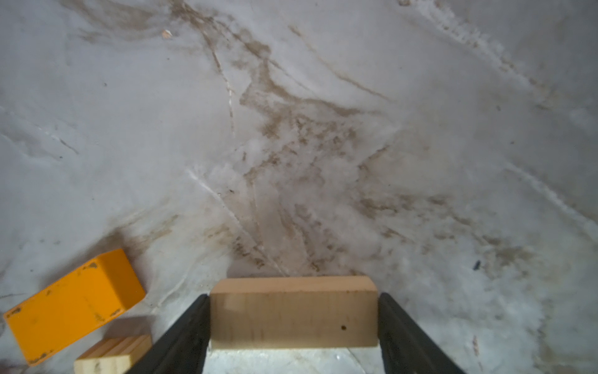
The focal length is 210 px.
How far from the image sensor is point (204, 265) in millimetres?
111

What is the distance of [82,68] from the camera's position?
11.4cm

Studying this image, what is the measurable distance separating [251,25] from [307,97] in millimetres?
45

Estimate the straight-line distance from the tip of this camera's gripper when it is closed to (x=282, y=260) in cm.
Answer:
2.1

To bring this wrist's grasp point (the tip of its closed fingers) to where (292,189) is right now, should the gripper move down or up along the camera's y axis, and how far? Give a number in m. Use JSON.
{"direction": "up", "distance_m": 0.048}

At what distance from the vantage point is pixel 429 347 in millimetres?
64

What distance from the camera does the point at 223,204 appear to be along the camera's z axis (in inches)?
4.34

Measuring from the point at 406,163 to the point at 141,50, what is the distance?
5.85 inches

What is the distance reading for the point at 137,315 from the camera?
0.11 meters

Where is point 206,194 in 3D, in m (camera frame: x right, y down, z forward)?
(-0.046, 0.004, 0.111)

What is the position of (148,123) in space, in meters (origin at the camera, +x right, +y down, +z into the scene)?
(-0.078, -0.031, 0.112)

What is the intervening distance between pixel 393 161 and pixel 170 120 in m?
0.12

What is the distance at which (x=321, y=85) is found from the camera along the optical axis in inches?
4.19

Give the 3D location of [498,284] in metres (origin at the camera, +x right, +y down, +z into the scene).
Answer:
(0.100, 0.045, 0.103)

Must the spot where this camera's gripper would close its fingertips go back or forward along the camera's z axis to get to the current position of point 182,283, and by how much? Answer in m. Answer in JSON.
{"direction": "forward", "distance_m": 0.018}

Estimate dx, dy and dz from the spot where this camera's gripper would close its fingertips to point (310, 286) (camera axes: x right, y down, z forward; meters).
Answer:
(0.009, -0.007, 0.001)

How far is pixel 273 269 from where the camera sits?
109 millimetres

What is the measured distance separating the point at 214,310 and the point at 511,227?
14.5 cm

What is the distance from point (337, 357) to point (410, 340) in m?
0.06

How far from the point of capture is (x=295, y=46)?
107 mm

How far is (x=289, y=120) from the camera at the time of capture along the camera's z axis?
0.11 m

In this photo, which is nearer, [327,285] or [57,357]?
[327,285]

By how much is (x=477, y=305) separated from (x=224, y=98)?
161 millimetres
